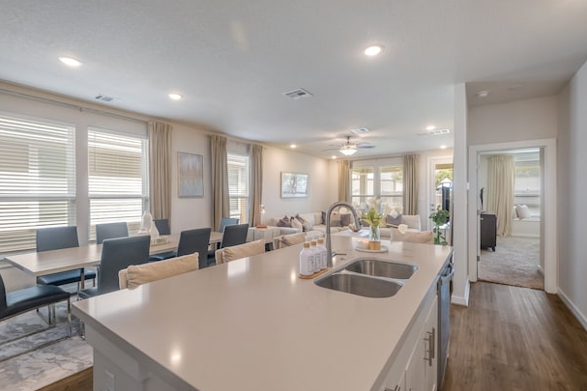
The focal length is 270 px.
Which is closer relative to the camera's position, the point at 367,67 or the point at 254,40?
the point at 254,40

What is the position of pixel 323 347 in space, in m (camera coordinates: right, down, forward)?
(0.09, 0.43, 0.76)

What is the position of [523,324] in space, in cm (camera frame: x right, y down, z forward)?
(238, 134, 271)

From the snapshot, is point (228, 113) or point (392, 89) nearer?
point (392, 89)

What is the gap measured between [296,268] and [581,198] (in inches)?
130

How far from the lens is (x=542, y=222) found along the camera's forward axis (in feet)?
12.9

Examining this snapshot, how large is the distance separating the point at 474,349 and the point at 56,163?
208 inches

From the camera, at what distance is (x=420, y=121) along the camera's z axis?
15.7ft

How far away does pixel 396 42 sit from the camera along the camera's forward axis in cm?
236

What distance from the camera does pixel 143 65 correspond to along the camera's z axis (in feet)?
9.15

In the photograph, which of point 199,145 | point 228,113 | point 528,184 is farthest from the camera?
point 528,184

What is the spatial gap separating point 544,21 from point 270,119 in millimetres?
3527

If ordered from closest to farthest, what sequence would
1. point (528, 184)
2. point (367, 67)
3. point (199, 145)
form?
point (367, 67)
point (199, 145)
point (528, 184)

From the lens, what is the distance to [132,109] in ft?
13.8

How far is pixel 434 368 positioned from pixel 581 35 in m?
2.94

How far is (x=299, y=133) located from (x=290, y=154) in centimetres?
204

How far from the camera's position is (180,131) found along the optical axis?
198 inches

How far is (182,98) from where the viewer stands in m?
3.74

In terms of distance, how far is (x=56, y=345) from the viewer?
2412 millimetres

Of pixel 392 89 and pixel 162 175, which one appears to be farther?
pixel 162 175

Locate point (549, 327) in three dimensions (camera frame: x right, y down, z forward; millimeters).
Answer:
(2583, 1335, 2642)

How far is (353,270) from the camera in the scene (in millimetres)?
1831

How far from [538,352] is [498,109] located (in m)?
3.34
